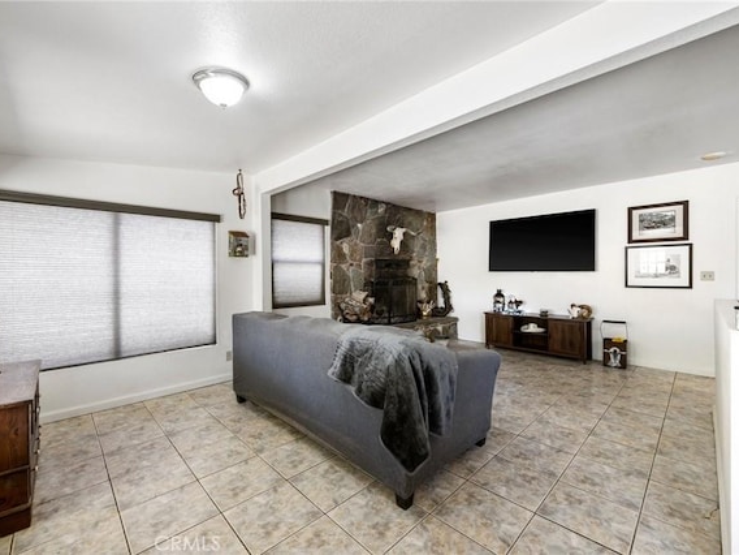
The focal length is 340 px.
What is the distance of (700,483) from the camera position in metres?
1.98

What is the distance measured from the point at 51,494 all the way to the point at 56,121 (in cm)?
240

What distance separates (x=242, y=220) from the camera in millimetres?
4078

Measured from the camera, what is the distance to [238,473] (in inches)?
85.1

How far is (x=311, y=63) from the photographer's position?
185cm

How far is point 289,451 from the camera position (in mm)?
2428

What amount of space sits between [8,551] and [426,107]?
3.22 m

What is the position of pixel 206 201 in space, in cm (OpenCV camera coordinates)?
(-185, -86, 381)

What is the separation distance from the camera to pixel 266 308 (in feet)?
13.2

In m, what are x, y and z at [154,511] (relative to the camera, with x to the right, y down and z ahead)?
(-1.17, 1.27, 1.83)

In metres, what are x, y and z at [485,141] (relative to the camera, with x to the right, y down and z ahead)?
(1.05, -1.23, 3.04)

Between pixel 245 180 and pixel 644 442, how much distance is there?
4547 mm

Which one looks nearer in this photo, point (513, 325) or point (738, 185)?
point (738, 185)

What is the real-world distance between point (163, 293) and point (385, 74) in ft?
10.1

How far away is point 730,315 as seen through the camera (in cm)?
181

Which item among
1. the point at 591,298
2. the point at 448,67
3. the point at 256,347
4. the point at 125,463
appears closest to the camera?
the point at 448,67

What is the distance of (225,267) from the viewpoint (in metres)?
3.95

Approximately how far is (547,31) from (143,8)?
6.04ft

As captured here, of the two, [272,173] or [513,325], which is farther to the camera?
[513,325]

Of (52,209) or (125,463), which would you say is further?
(52,209)

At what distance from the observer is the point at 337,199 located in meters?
4.96

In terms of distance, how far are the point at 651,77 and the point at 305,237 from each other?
3751 mm

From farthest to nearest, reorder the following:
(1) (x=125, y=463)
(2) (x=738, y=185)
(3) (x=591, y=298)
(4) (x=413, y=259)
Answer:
(4) (x=413, y=259) → (3) (x=591, y=298) → (2) (x=738, y=185) → (1) (x=125, y=463)
